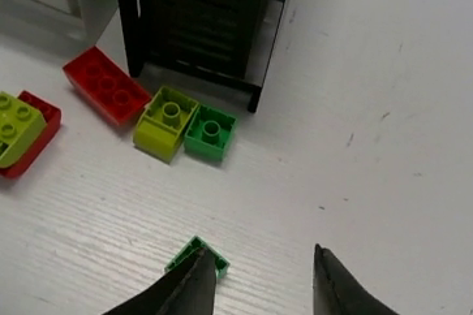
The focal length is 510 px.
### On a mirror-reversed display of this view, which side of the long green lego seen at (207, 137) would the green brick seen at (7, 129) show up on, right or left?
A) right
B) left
A) right

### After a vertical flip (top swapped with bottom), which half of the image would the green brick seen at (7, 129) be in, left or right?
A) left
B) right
A) left

